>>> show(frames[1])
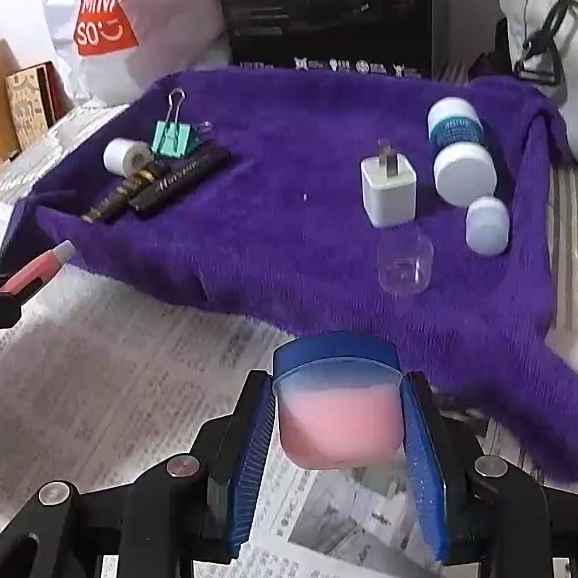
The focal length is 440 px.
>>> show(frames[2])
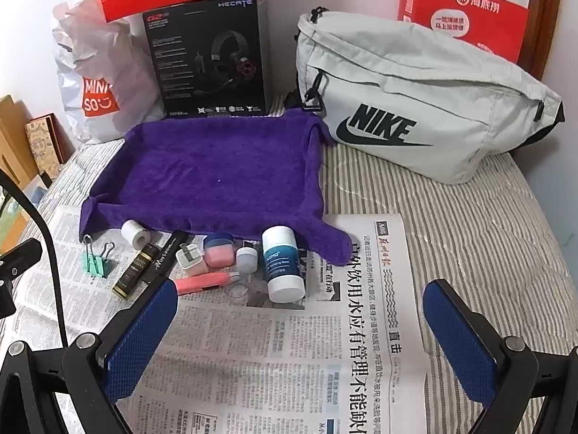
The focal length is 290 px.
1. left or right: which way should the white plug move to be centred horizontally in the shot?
right
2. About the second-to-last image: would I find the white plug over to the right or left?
right
